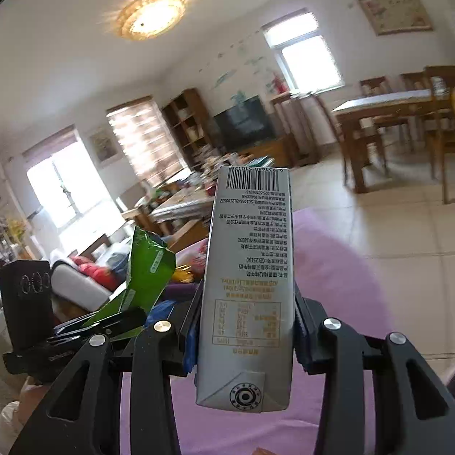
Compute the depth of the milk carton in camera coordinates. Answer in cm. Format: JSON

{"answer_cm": 9.5}

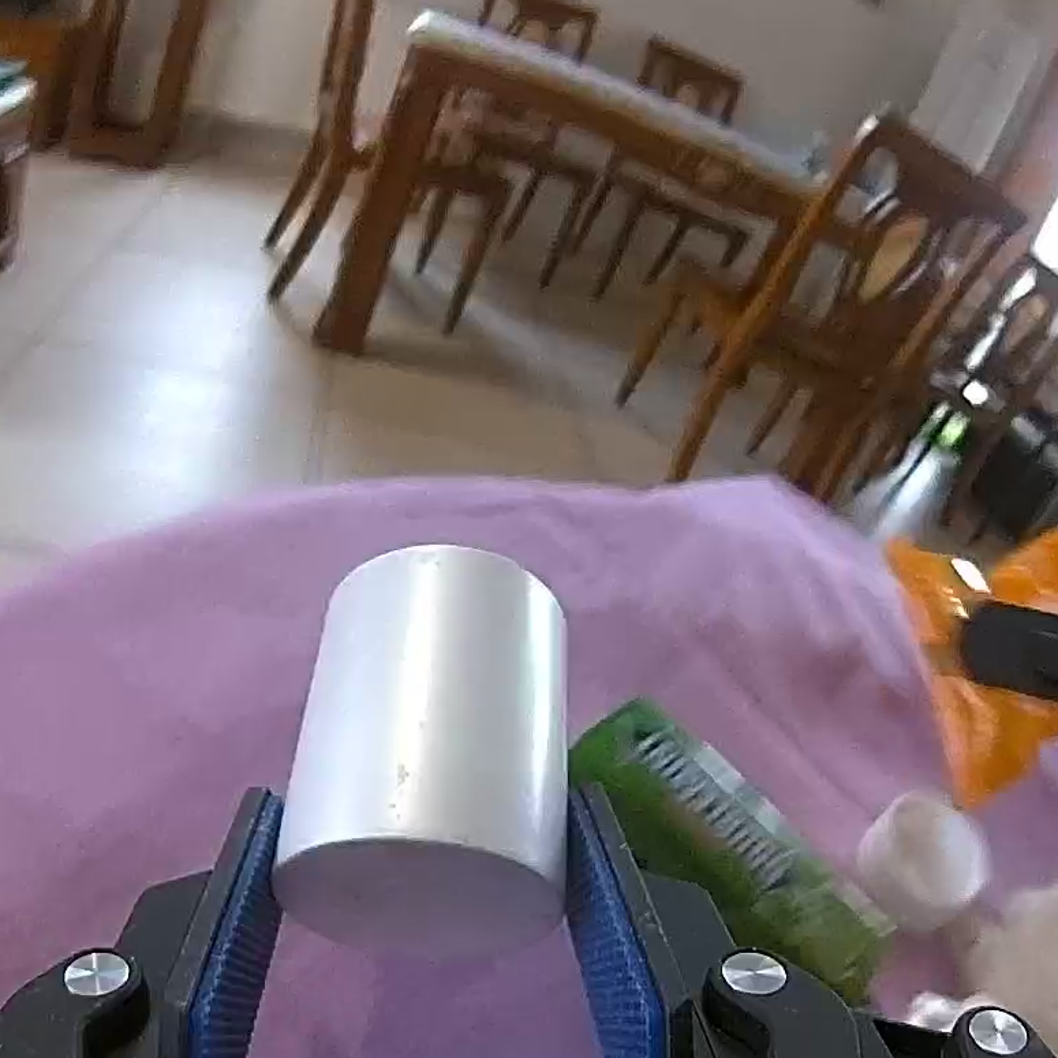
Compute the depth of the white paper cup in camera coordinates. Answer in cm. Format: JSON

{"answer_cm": 10.7}

